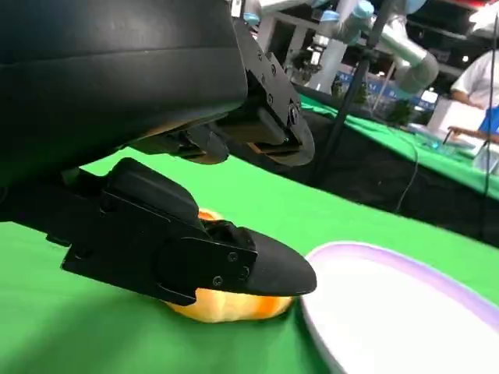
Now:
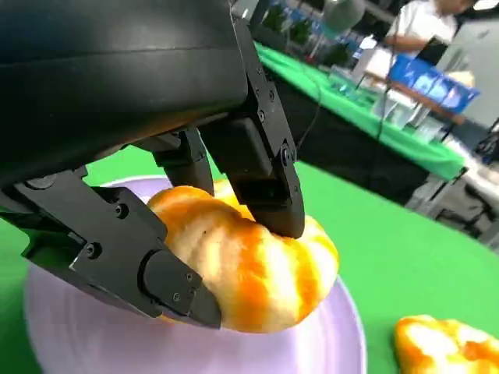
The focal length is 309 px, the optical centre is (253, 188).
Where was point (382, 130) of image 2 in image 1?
[489, 184]
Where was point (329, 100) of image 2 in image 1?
[427, 159]
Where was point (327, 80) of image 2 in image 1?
[415, 139]
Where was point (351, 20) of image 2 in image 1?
[425, 81]
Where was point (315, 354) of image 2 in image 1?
out of view
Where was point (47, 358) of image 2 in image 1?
out of view
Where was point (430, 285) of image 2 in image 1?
out of view
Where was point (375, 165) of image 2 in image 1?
[486, 220]
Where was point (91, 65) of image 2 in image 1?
on the gripper
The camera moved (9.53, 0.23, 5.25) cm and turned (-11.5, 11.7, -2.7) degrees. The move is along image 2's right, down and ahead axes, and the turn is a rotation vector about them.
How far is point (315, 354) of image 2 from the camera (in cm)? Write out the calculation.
Match in image 1: out of view, so can't triangulate
Depth ≈ 18.9 cm
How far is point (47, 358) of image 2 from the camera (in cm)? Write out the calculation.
Match in image 1: out of view, so can't triangulate
Depth ≈ 11.1 cm
